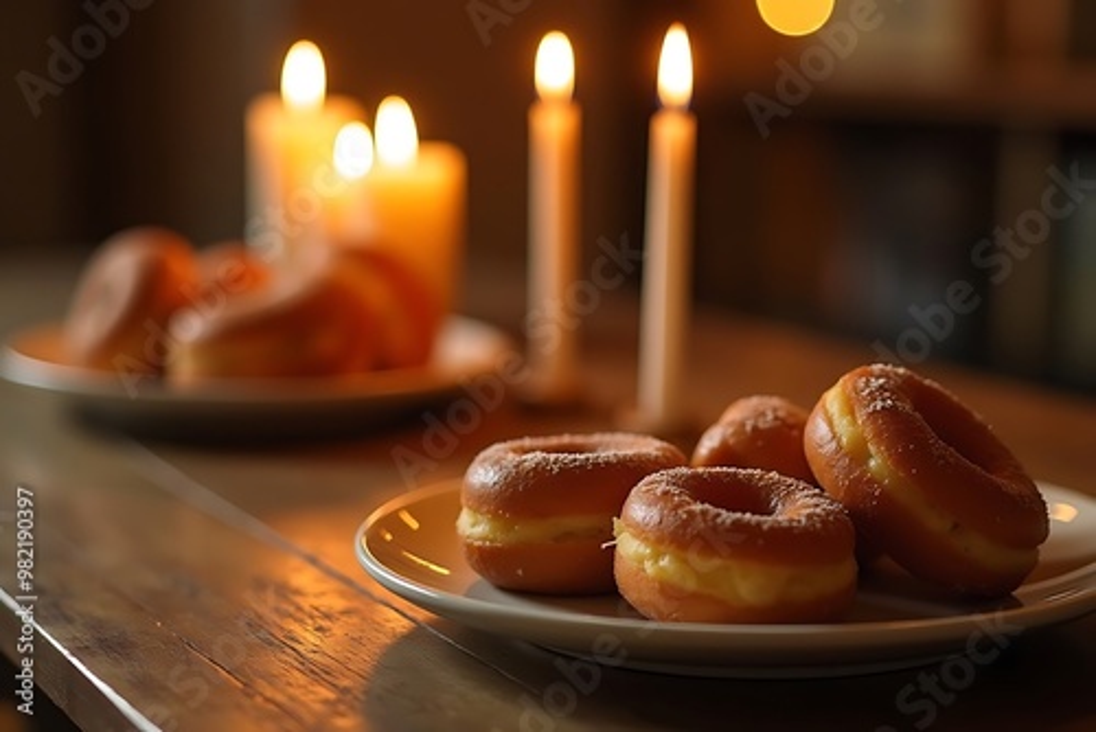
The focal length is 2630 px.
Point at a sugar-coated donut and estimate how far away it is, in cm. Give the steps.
Pixel: (926, 481)
Endpoints: (827, 391), (1026, 573)
Span in pixels = √((1026 - 827)² + (573 - 391)²) = 270 px
Actual span ≈ 8.6 cm
Distance from the camera = focal length · actual span / span in pixels = 2630 · 8.6 / 270 = 83.8 cm
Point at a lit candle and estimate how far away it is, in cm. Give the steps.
Pixel: (669, 239)
Endpoints: (660, 428), (678, 25)
Span in pixels = √((678 - 660)² + (428 - 25)²) = 403 px
Actual span ≈ 18.7 cm
Distance from the camera = focal length · actual span / span in pixels = 2630 · 18.7 / 403 = 122.0 cm
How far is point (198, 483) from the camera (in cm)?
112.9
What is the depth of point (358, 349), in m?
1.24
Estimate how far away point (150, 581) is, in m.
0.97
